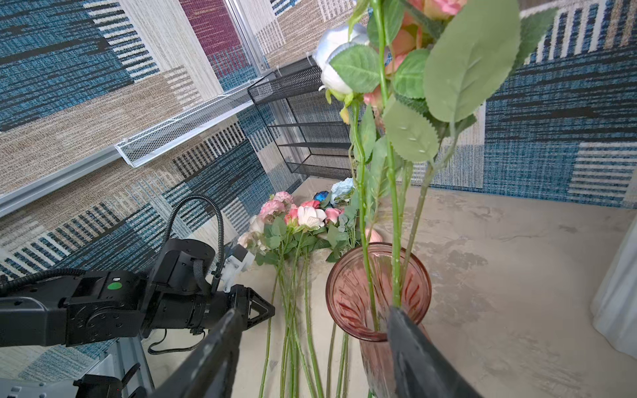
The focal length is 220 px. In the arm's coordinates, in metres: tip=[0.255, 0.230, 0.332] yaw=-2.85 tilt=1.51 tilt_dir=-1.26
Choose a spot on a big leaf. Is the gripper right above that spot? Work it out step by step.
Big leaf: pixel (472, 57)
Where the gripper would land: below the image
Error right in the image: about 0.119 m
Error up in the image: about 0.096 m
Image right, in the arm's axes = (cos(yaw), sin(yaw)) = (cos(-2.85), sin(-2.85)) = (-0.958, -0.287)
Image up, in the arm's axes = (-sin(yaw), cos(yaw)) = (0.287, -0.958)
Move = error right * image right + error up * image up = 0.119 * (-0.958, -0.287) + 0.096 * (0.287, -0.958) = (-0.086, -0.126) m
New position = tip + move = (0.255, 0.230) + (-0.086, -0.126) = (0.169, 0.104) m
Length of the move = sqrt((-0.086)^2 + (-0.126)^2) = 0.153 m
Lined up (within 0.02 m)? 0.153 >= 0.02, so no
